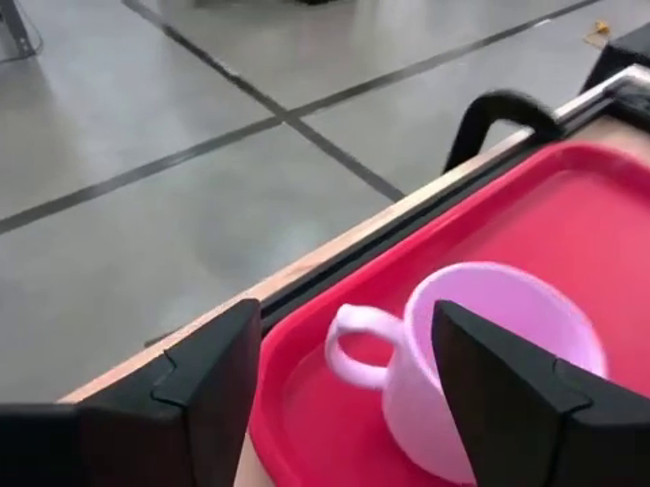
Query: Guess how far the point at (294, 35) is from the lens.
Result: 281.1 cm
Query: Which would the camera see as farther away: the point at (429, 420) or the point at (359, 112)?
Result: the point at (359, 112)
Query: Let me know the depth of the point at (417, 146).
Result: 203.5 cm
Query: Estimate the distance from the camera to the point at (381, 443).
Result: 24.9 cm
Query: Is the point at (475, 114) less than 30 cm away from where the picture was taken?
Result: no
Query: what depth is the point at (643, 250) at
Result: 38.1 cm
